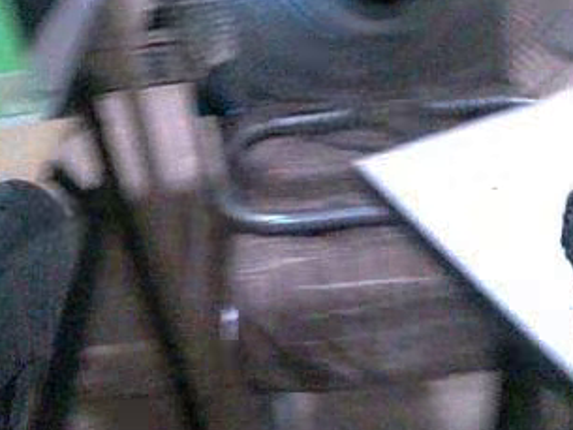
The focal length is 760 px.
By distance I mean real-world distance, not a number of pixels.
What's the spatial distance between the spot at pixel (x=295, y=15) and the spot at pixel (x=29, y=107)? Tell me briefly.
=> 335 mm or so.
whats closer to the camera the spot at pixel (x=29, y=107) or the spot at pixel (x=540, y=47)
Tell me briefly.
=> Looks like the spot at pixel (x=29, y=107).
How far from the camera would you say the spot at pixel (x=337, y=282) is? Answer in a sentence.
=> I'd say 761 mm.
What depth does the camera see the spot at pixel (x=260, y=291) at? Answer in a sentence.
=> It's 755 mm away.
Find the distance between the spot at pixel (x=534, y=40) and the camera. Answer in a sentence.
=> The spot at pixel (x=534, y=40) sits about 735 mm away.
I'd like the distance from the camera to the spot at pixel (x=429, y=107). Tell me briefly.
=> Somewhere near 844 mm.
What's the distance from my viewpoint to the spot at pixel (x=295, y=15)? Answer in a sentence.
=> It's about 750 mm away.
